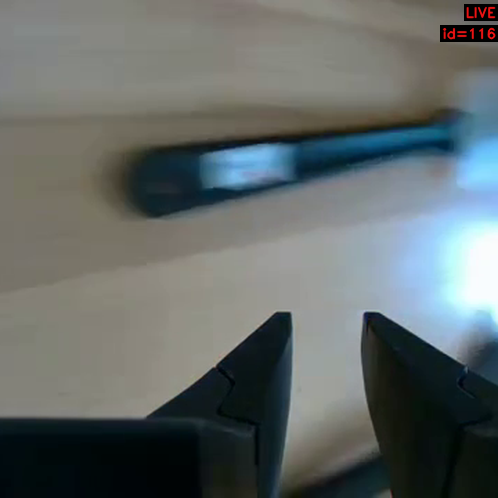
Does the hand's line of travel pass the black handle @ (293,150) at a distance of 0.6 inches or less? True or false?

False

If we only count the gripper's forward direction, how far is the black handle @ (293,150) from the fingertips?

Approximately 3 inches

